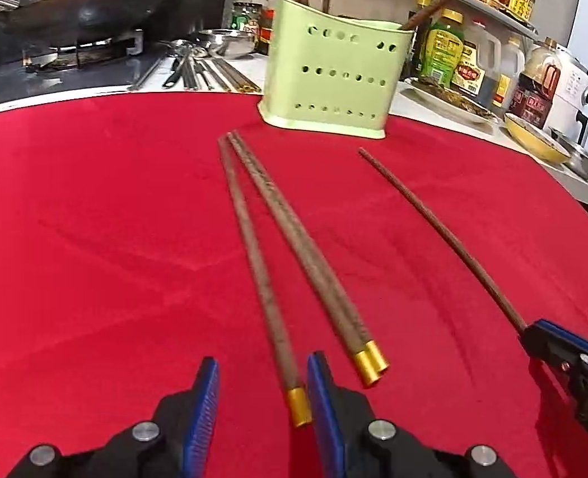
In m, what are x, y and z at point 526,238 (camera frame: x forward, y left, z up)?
(0.287, -0.230, 0.008)

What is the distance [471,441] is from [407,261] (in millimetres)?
119

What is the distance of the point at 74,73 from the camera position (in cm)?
43.7

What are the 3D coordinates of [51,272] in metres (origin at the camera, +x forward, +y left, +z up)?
(0.154, 0.131, -0.015)

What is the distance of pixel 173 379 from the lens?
0.416 ft

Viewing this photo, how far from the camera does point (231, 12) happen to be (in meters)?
0.681

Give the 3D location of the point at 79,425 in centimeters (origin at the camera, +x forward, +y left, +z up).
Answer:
(10.1, 8.3, -7.0)

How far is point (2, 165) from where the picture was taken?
227 mm

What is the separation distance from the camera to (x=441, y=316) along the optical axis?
183mm

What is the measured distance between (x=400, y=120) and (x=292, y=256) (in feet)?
1.156

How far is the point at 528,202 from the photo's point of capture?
1.192ft

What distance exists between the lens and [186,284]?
0.548ft

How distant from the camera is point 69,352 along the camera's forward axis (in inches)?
4.84

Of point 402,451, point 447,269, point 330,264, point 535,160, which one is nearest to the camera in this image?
point 402,451

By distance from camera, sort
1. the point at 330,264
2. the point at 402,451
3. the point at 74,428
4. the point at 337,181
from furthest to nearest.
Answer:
1. the point at 337,181
2. the point at 330,264
3. the point at 74,428
4. the point at 402,451

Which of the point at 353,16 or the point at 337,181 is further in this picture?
the point at 353,16

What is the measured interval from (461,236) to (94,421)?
0.271m

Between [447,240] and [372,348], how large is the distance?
0.441 ft

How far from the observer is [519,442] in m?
0.127

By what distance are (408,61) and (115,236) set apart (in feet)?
2.749

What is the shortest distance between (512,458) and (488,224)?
0.700ft

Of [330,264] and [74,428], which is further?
[330,264]

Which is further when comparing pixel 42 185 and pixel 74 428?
pixel 42 185
